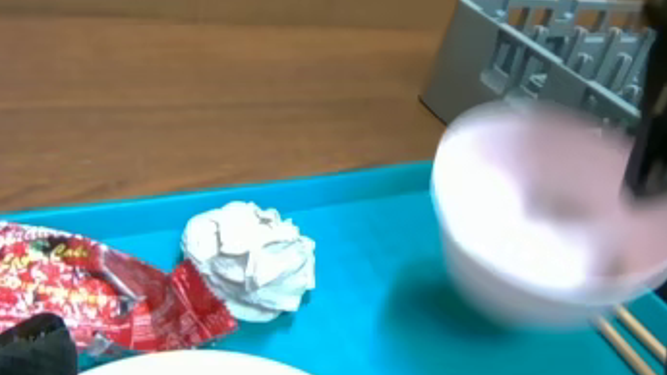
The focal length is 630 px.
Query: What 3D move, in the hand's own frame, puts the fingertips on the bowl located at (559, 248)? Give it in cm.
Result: 10.0 cm right / 13.3 cm down / 20.2 cm forward.
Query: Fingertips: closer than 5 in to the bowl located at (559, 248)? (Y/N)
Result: N
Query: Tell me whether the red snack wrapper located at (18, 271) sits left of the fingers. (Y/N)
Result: Y
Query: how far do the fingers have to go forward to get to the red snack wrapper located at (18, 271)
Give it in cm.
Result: Roughly 15.1 cm.
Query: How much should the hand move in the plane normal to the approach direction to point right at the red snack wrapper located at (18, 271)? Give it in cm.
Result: 15.7 cm left / 10.8 cm down.
